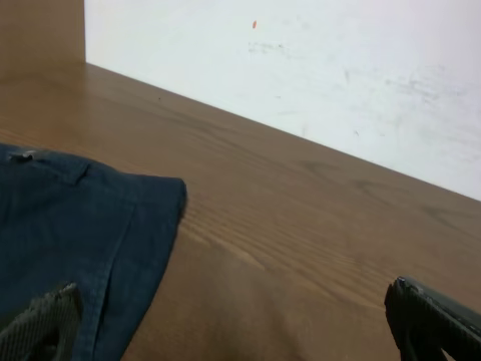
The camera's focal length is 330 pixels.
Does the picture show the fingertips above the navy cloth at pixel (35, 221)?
No
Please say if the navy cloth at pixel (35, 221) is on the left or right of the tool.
left
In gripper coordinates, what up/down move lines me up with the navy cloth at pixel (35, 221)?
Down 9.1 cm
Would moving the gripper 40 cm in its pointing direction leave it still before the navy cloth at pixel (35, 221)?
No
